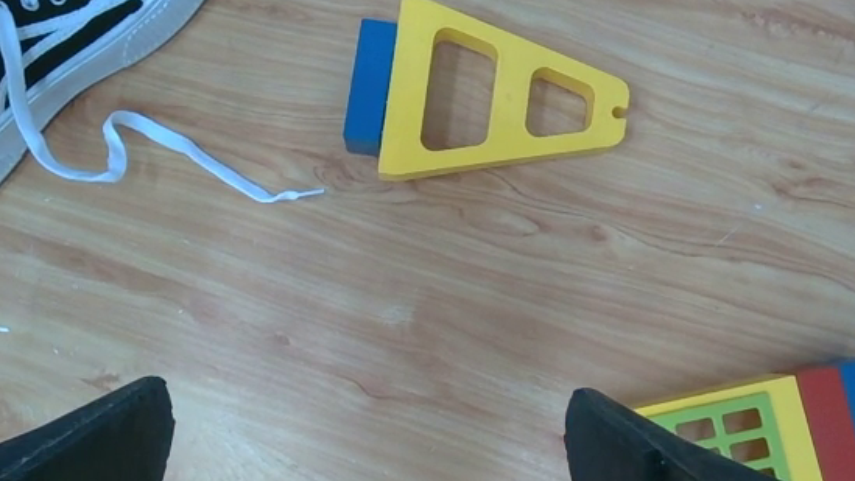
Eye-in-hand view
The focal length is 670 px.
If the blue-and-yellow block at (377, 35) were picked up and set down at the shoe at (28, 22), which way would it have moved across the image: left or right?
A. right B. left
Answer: B
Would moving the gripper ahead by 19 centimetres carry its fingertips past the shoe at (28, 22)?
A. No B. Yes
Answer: A
